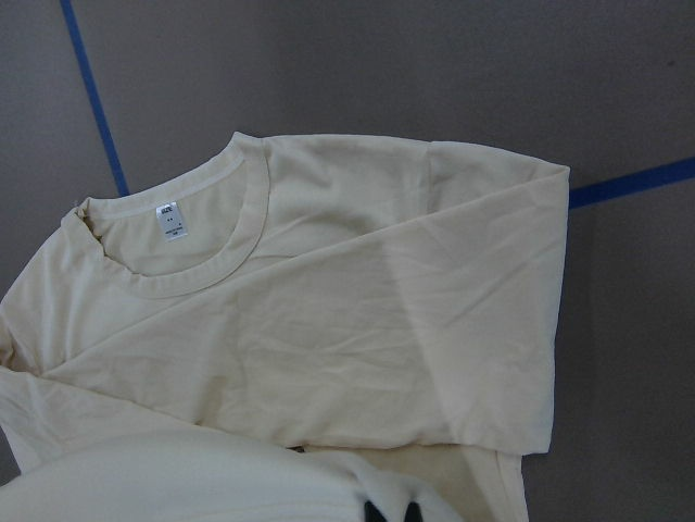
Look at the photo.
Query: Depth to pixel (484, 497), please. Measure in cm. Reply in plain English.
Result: The distance from the camera to pixel (484, 497) comes out to 31.2 cm.
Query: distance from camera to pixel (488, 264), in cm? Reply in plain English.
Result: The range from the camera to pixel (488, 264) is 28.1 cm.
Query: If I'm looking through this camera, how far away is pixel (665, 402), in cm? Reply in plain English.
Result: The depth of pixel (665, 402) is 26.8 cm.
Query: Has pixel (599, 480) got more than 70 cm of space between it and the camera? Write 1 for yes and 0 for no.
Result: 0
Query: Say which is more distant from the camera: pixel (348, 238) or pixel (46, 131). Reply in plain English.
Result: Of pixel (348, 238) and pixel (46, 131), the camera is farther from pixel (46, 131).
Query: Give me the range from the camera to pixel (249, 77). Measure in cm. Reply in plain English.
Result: The photo places pixel (249, 77) at a depth of 33.0 cm.
